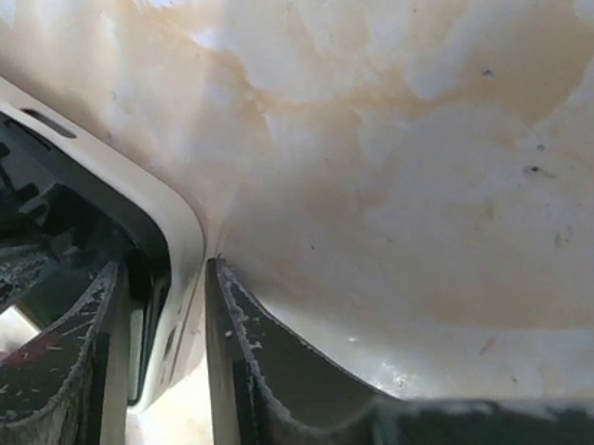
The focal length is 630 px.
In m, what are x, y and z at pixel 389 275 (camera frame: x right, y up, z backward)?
(0.017, -0.010, -0.125)

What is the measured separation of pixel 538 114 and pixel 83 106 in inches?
4.27

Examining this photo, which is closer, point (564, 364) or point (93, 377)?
point (93, 377)

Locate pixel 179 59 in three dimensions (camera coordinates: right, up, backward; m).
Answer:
(-0.026, 0.035, -0.132)

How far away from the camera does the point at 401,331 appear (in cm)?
12.9

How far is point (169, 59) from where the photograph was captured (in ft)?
0.440

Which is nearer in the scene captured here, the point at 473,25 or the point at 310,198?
the point at 473,25

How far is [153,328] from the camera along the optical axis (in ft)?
0.499

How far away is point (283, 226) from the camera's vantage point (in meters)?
0.134

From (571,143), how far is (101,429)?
7.9 centimetres

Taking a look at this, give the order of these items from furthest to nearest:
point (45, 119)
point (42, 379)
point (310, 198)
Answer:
point (45, 119), point (310, 198), point (42, 379)

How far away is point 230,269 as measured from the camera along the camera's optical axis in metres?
0.145

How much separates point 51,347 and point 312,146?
6.2cm

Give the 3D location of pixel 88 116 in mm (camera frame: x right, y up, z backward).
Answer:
(-54, 28, -156)

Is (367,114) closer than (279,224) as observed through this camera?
Yes

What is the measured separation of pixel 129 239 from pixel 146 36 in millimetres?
46

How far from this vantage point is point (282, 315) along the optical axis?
145 mm

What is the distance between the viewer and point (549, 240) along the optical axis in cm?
10.6

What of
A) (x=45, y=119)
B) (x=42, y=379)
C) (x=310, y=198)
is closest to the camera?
(x=42, y=379)

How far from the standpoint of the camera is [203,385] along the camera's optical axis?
0.564 feet

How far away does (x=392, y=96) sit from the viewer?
0.110m

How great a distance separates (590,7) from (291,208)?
0.064m

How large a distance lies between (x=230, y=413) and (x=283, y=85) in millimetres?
61
